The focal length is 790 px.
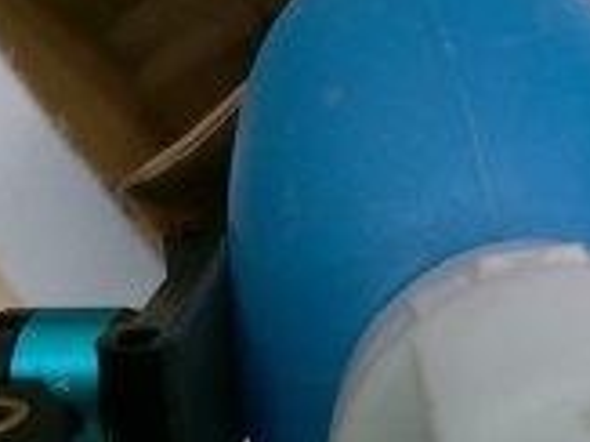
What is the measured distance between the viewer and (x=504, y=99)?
83 mm

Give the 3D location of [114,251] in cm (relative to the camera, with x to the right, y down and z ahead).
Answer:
(-9.6, 1.7, 44.1)

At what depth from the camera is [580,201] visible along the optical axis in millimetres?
79

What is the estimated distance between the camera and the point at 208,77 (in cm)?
42.0

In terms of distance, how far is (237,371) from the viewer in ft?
0.309

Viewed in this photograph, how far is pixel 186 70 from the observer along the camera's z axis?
42.1cm

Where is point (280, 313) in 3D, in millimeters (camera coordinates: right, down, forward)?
(-1, 10, 86)

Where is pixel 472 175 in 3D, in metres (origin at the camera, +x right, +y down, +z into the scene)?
(0.018, -0.005, 0.079)

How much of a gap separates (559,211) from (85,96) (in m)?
0.259

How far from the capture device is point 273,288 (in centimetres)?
8.7

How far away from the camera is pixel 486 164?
0.079 meters

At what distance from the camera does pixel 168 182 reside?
0.292m

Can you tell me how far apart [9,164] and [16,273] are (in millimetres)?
59

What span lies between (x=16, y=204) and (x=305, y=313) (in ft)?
1.292

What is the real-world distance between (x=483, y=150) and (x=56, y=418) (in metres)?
0.048

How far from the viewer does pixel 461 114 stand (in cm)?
8.2
